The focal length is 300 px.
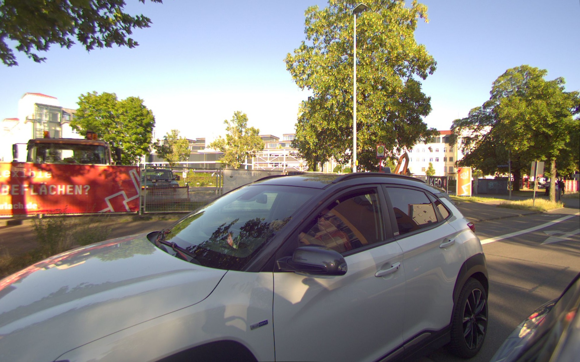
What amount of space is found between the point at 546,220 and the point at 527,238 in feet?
19.2

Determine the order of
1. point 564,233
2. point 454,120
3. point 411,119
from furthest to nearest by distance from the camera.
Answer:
point 454,120 > point 411,119 > point 564,233

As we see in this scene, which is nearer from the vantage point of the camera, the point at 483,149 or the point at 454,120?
the point at 483,149

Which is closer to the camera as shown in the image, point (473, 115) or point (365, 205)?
point (365, 205)

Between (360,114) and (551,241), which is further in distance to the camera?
(360,114)

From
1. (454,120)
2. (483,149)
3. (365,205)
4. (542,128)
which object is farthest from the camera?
(454,120)

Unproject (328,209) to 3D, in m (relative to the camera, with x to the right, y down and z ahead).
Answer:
(0.52, 0.38, 3.71)

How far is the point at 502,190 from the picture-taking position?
3358 cm

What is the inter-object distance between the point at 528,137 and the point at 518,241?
18312mm

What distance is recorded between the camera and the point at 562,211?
1720 cm

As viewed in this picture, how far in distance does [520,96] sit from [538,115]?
6.17 ft

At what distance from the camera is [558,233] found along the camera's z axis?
928 centimetres

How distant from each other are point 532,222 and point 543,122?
14322 millimetres

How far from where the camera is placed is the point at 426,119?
16850mm

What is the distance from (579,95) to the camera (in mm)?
21377

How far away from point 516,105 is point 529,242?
1741 centimetres

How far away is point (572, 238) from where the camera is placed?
8.38m

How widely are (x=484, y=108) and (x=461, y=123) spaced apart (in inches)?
154

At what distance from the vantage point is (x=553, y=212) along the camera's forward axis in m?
16.4

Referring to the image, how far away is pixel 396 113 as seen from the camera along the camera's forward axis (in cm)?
1576

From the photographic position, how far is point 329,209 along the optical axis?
3.72m

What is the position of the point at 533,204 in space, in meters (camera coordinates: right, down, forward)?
(14.99, 1.59, 18.14)

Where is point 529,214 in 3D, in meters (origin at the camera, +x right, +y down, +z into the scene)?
(12.16, 1.81, 14.99)
